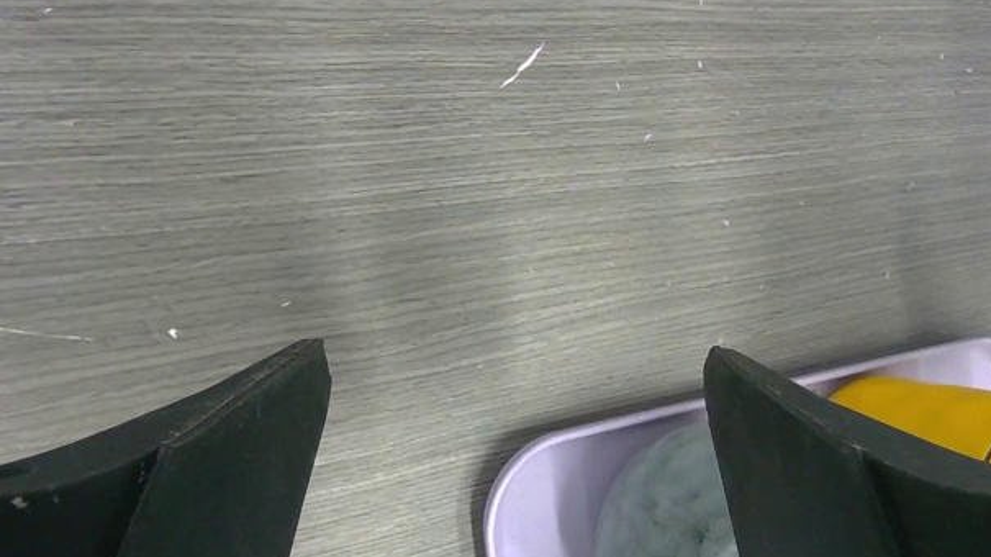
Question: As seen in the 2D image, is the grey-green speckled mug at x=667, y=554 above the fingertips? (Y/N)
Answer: N.

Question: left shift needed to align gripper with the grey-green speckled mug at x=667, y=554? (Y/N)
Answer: N.

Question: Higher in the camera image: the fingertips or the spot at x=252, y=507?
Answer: The fingertips.

